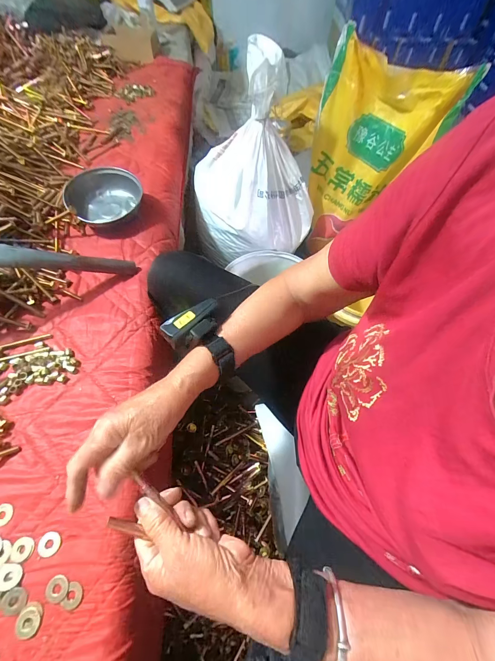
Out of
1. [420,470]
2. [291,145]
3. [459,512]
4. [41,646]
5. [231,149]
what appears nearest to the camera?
[459,512]

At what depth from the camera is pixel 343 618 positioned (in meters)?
0.23

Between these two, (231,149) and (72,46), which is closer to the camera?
(231,149)

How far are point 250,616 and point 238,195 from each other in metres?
0.73

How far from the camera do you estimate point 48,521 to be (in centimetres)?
32.5

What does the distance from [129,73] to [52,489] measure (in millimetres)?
1317

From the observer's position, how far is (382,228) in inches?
10.13

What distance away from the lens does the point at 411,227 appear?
0.23m

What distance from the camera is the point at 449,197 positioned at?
0.669 ft

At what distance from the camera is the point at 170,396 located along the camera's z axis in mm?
296

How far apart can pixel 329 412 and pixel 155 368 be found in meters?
0.25

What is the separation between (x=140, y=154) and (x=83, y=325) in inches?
19.89

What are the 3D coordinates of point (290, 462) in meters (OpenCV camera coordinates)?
(0.069, 0.209, 0.468)

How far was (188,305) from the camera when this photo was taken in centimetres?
46.5

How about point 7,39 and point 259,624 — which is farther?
point 7,39

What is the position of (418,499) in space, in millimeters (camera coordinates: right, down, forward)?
(138, 136, 239)

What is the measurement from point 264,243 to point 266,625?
708mm

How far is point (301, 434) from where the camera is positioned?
376 mm

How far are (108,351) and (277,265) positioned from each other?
509 millimetres

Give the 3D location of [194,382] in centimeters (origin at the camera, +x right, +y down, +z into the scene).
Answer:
(-5.5, 5.4, 31.1)

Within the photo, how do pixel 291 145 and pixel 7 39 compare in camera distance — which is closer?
pixel 7 39

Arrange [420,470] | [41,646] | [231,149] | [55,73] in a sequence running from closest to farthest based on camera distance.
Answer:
[420,470] < [41,646] < [231,149] < [55,73]

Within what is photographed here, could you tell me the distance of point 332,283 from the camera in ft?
1.06
